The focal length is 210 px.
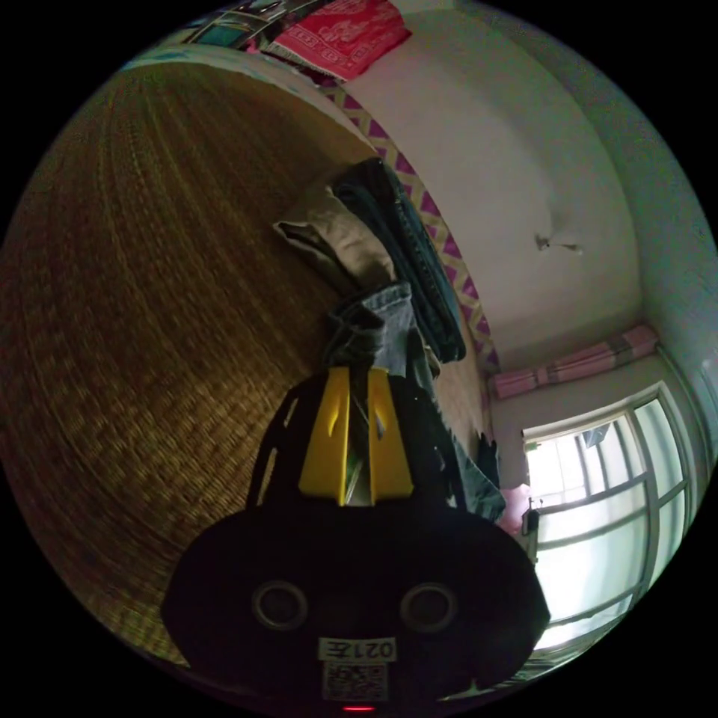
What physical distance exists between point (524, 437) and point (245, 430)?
2546mm

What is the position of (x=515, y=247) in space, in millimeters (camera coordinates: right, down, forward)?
(1459, -1146, 1529)

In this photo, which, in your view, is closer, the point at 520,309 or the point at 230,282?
the point at 230,282

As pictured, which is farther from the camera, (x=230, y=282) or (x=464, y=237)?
(x=464, y=237)

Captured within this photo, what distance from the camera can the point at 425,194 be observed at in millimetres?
1489

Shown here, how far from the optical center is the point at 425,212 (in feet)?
5.21

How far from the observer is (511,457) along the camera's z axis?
5.644ft

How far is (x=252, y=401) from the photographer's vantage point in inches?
6.83

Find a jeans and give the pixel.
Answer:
(382, 328)

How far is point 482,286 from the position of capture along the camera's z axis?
188.8 centimetres

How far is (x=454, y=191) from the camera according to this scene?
1.40m

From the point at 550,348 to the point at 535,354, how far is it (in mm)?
225

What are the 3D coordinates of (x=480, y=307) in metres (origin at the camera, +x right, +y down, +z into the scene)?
(1.248, -0.628, 2.022)

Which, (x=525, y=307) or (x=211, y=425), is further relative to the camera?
(x=525, y=307)

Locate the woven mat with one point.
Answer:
(149, 299)

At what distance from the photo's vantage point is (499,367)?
2.35m

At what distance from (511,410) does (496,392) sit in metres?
0.30

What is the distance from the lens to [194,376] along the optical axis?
0.446ft
